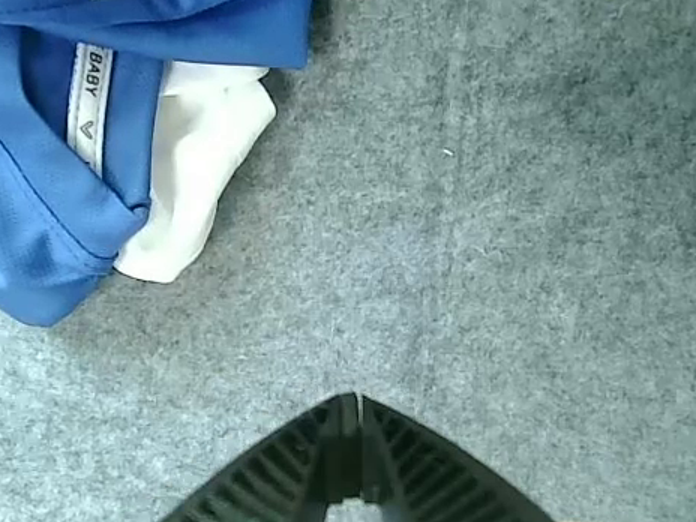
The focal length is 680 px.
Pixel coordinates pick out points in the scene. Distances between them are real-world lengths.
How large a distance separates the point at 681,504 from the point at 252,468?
0.183 meters

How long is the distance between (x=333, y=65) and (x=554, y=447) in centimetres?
15.5

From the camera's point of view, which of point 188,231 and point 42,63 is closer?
point 42,63

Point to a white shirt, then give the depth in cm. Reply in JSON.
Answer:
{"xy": [198, 159], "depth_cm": 22.8}

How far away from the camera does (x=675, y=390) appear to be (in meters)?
0.223

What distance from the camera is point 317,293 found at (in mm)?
250

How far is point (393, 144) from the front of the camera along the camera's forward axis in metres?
0.236

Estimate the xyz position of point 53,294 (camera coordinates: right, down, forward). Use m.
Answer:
(-0.097, 0.011, 0.233)

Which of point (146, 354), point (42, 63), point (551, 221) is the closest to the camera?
point (42, 63)

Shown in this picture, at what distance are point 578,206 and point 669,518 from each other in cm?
11.4

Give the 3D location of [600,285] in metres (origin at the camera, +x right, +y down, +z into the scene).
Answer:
(0.086, 0.008, 0.225)

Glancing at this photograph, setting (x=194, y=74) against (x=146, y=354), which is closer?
(x=194, y=74)

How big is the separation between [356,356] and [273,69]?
4.17 inches

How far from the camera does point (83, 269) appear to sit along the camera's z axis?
0.739 ft

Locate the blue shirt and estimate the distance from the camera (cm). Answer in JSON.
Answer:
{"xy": [42, 117], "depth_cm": 21.0}

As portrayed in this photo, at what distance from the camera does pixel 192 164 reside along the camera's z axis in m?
0.228

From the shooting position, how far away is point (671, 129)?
21.4 centimetres

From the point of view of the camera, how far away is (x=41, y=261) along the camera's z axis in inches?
8.80

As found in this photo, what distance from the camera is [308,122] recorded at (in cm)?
24.2
